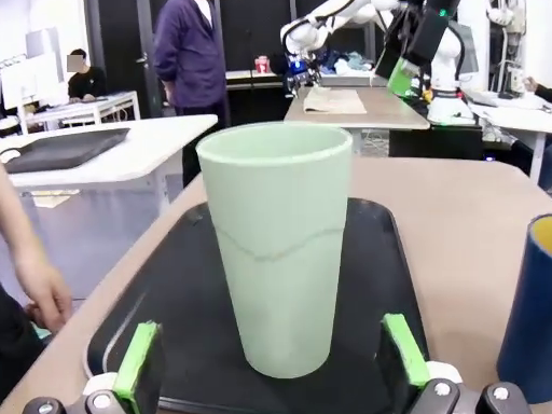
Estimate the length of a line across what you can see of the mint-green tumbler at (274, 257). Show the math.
Physical size ≈ 17.3 cm
Opposite edges: (274, 123), (274, 376)
Size in the image = 376 - 123 = 253 px
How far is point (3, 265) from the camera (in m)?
2.114
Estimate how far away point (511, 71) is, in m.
3.826
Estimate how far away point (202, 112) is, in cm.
206.5
